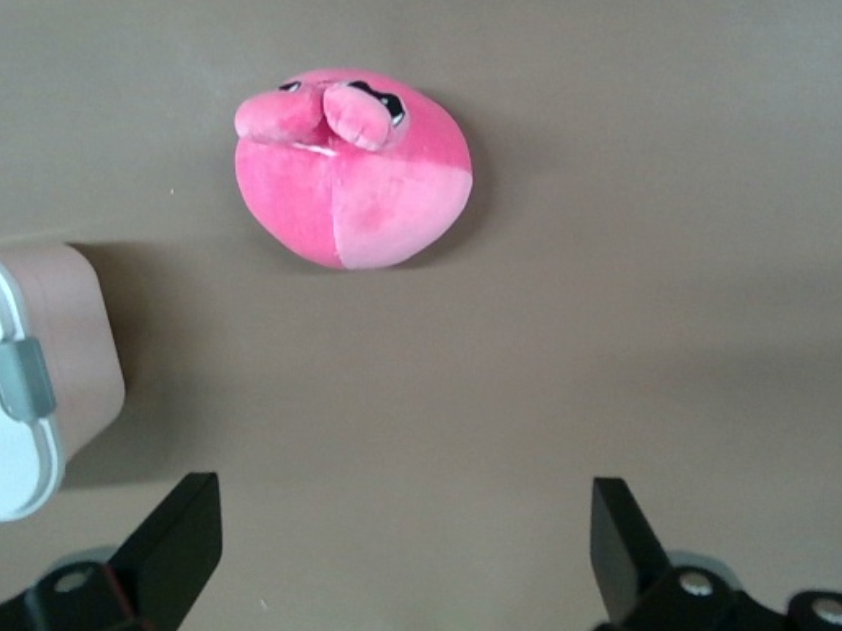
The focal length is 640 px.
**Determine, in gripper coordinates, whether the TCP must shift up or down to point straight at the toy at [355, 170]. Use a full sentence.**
In the gripper frame, the vertical direction toward the toy at [355, 170] is up.

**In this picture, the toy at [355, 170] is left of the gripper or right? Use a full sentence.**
To grasp the toy at [355, 170], the jaws have to slide left.

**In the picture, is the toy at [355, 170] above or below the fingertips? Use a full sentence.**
In the picture, the toy at [355, 170] is above the fingertips.

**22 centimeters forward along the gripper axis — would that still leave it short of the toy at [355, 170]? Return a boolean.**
True

